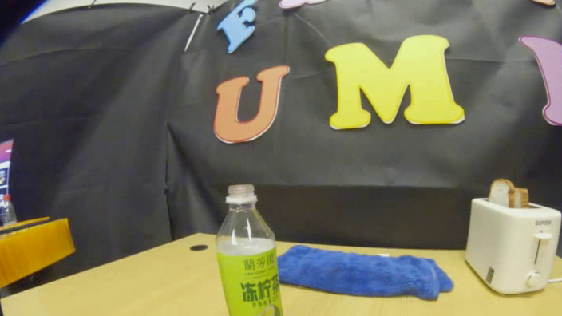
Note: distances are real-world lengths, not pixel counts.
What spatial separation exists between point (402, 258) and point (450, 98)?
0.443 m

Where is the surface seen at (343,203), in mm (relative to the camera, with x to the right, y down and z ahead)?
(162, 130, 659)

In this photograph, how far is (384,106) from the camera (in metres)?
0.629

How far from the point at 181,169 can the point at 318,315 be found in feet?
2.935

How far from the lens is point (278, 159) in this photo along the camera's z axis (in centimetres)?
78.8

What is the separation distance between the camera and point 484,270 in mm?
319

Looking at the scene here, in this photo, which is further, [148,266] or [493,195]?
[148,266]

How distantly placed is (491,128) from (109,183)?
1.228 meters

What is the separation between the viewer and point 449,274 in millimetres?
376

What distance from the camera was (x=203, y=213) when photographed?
3.222 feet

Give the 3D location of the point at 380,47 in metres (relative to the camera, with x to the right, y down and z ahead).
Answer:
(0.254, -0.375, 0.654)

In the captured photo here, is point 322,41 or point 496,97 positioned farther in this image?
point 322,41

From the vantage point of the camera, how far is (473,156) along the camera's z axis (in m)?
0.488

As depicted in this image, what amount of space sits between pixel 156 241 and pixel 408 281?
38.60 inches

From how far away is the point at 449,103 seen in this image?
531 millimetres

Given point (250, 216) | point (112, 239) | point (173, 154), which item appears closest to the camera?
point (250, 216)

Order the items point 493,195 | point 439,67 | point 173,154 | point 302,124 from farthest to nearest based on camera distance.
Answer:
1. point 173,154
2. point 302,124
3. point 439,67
4. point 493,195

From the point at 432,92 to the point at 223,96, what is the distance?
0.707 metres

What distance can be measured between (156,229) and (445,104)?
1114mm

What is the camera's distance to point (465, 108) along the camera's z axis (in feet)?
1.665

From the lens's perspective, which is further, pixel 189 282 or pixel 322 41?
pixel 322 41

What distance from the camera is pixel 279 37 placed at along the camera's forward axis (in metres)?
0.894

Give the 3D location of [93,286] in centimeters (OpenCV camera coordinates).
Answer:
(-45.0, 27.8, 42.3)
